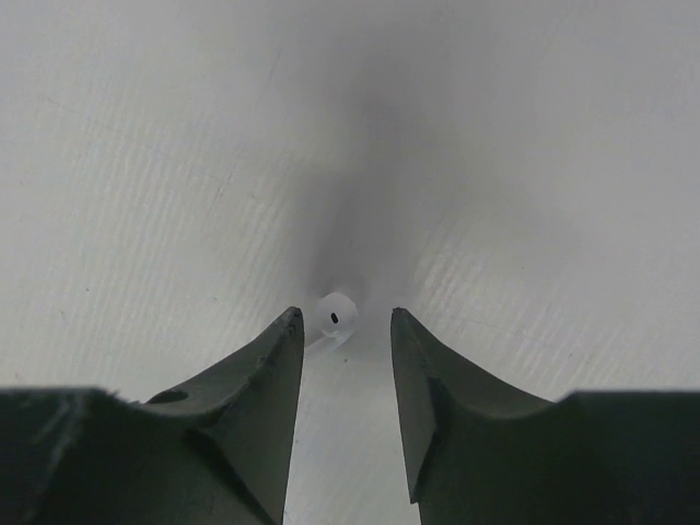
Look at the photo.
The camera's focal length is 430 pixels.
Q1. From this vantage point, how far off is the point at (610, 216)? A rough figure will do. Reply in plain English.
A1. 154 millimetres, roughly.

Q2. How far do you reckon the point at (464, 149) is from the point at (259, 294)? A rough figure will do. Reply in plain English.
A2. Roughly 92 millimetres in a straight line.

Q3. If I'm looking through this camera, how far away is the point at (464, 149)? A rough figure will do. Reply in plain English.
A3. It's roughly 149 millimetres from the lens.

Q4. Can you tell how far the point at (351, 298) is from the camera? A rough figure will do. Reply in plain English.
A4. Maybe 162 millimetres.

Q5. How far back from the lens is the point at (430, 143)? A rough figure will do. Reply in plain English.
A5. Around 149 millimetres.

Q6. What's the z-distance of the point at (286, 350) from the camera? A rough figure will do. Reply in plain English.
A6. 110 millimetres.

